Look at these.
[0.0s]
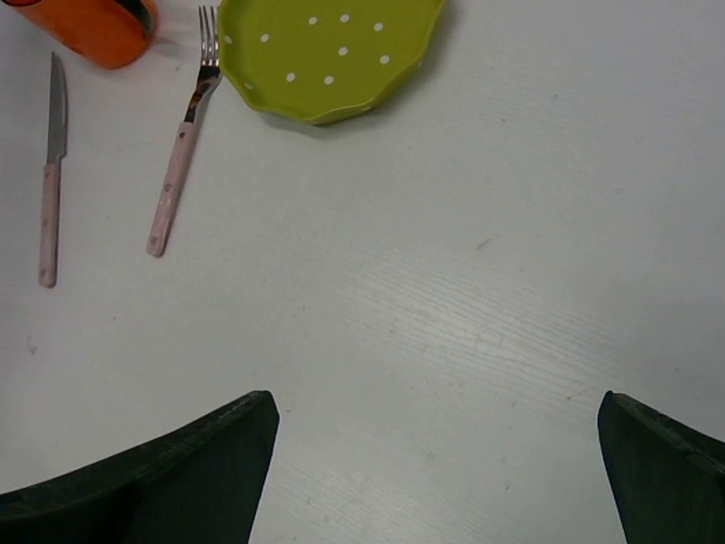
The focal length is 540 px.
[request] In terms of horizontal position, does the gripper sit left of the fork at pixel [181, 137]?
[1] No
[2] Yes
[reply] 1
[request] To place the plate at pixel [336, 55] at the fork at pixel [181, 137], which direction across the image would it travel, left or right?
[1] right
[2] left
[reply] 2
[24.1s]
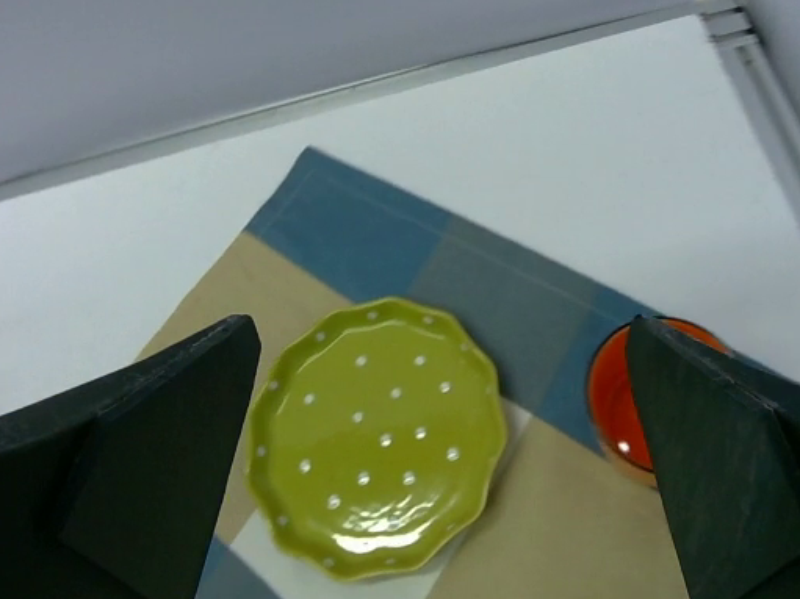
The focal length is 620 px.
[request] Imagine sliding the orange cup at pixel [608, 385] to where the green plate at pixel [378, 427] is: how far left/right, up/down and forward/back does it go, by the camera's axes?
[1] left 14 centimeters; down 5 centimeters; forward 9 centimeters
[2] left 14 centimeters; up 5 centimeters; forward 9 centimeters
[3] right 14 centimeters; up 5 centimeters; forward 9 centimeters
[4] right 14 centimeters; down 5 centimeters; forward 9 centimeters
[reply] 1
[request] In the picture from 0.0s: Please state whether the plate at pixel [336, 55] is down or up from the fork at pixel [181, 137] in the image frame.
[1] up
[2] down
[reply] 1
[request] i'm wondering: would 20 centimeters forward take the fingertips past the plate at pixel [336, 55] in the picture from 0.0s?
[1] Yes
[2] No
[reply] 2
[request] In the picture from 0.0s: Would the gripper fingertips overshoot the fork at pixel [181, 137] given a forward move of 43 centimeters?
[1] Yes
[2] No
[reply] 1
